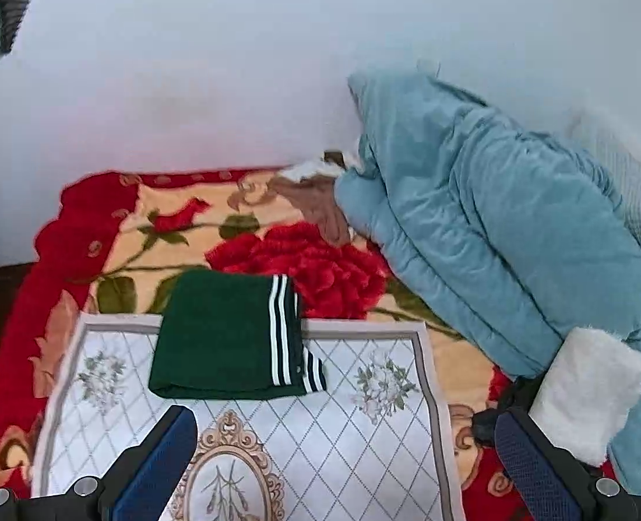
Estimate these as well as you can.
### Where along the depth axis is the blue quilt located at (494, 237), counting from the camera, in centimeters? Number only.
67.5

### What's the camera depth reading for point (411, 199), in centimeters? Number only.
81.5

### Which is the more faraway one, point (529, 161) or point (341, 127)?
point (341, 127)

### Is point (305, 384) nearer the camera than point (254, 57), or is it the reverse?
point (305, 384)

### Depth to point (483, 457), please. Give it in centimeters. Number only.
52.5

